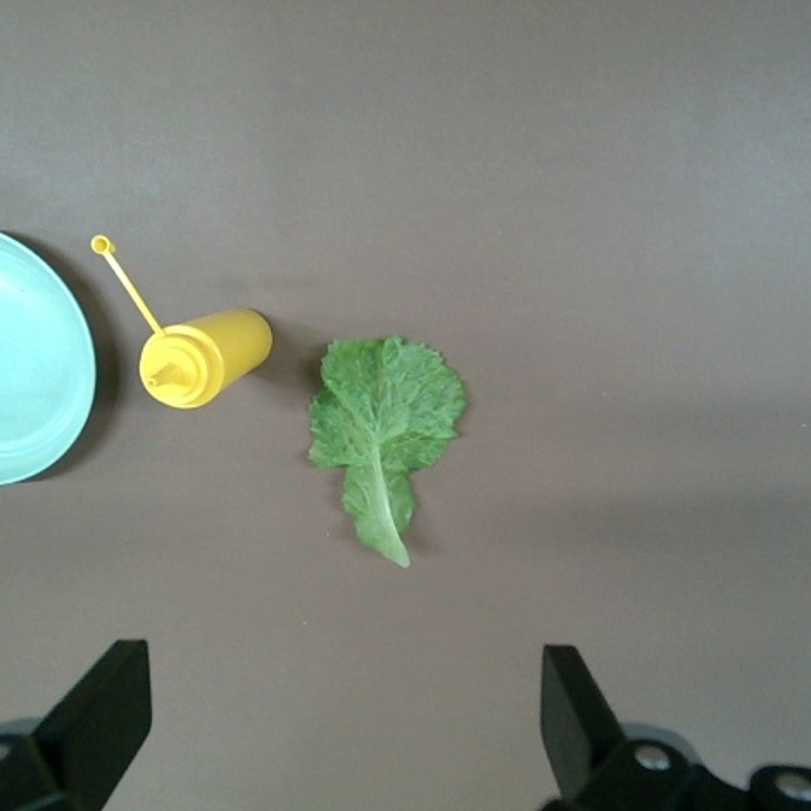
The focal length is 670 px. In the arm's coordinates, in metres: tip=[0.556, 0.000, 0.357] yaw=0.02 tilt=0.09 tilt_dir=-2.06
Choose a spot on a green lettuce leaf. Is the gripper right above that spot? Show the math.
Green lettuce leaf: pixel (383, 425)
Spot straight below the gripper: (396, 409)
Gap right in the picture ~ -0.009 m
Gap up in the picture ~ -0.011 m
Picture right, in the arm's axes = (cos(yaw), sin(yaw)) = (cos(0.02), sin(0.02)) = (1.000, 0.020)
Picture up, in the arm's axes = (-sin(yaw), cos(yaw)) = (-0.020, 1.000)
Move = gap right * picture right + gap up * picture up = -0.009 * (1.000, 0.020) + (-0.011) * (-0.020, 1.000) = (-0.009, -0.011) m
Target = tip + move = (0.556, 0.000) + (-0.009, -0.011) = (0.547, -0.011) m
Length of the move = sqrt((-0.009)**2 + (-0.011)**2) = 0.014 m
Lined up (within 0.02 m)? 0.014 < 0.02, so yes
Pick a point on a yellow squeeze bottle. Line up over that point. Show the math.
Yellow squeeze bottle: pixel (204, 358)
Spot straight below the gripper: (396, 409)
Gap right in the picture ~ -0.100 m
Gap up in the picture ~ 0.053 m
Picture right, in the arm's axes = (cos(yaw), sin(yaw)) = (cos(0.02), sin(0.02)) = (1.000, 0.020)
Picture up, in the arm's axes = (-sin(yaw), cos(yaw)) = (-0.020, 1.000)
Move = gap right * picture right + gap up * picture up = -0.100 * (1.000, 0.020) + 0.053 * (-0.020, 1.000) = (-0.101, 0.051) m
Target = tip + move = (0.556, 0.000) + (-0.101, 0.051) = (0.455, 0.051) m
Length of the move = sqrt((-0.101)**2 + 0.051**2) = 0.113 m
Already lined up (within 0.02 m)? 0.113 >= 0.02, so no
